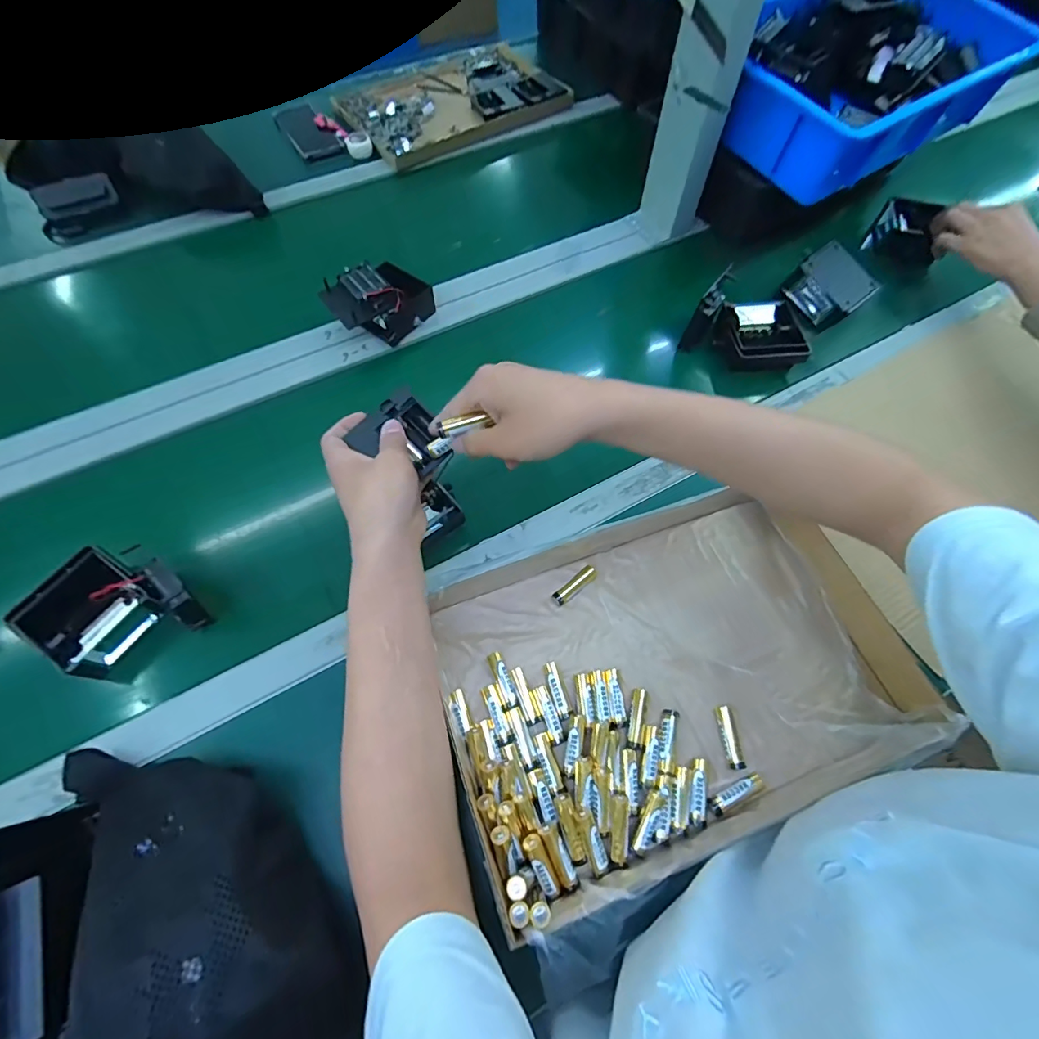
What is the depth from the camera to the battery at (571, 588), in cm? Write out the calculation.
Edge pixels: (554, 603), (595, 568)
True size across the line of sight ≈ 5.2 cm
Size in the image = √((595 - 554)² + (603 - 568)²) = 54 px
Focal length ≈ 470 px
Depth = focal length · true size / size in the image = 470 · 5.2 / 54 = 45.3 cm
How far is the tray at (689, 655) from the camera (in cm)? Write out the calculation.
Edge pixels: (483, 855), (917, 658)
True size across the line of sight ≈ 41.9 cm
Size in the image = √((917 - 483)² + (855 - 658)²) = 477 px
Depth = focal length · true size / size in the image = 470 · 41.9 / 477 = 41.3 cm
